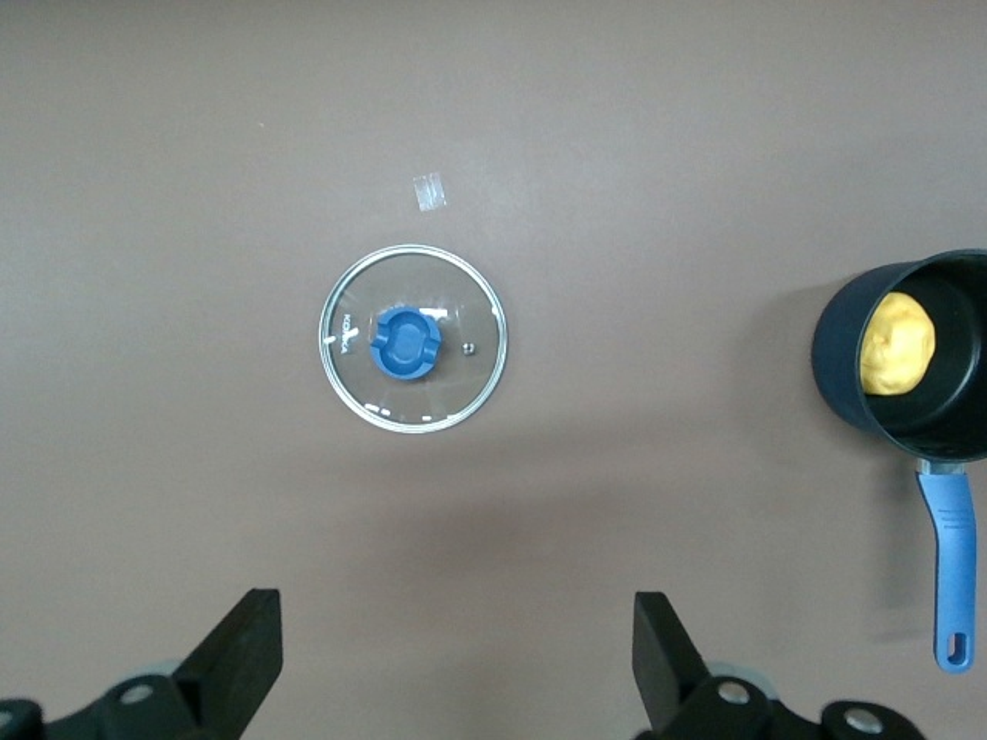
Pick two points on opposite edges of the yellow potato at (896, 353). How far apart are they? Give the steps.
True size ≈ 8.4 cm
Edges: (889, 394), (908, 296)
Apparent size = sqrt((908 - 889)^2 + (394 - 296)^2) = 100 px
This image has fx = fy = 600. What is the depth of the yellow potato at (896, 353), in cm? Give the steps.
Distance from the camera = focal length * true size / apparent size = 600 * 8.4 / 100 = 50.4 cm
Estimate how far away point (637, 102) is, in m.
0.521
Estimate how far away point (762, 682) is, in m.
0.585
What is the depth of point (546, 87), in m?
0.520
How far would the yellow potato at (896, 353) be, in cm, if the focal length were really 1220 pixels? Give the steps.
Distance from the camera = focal length * true size / apparent size = 1220 * 8.4 / 100 = 102.5 cm
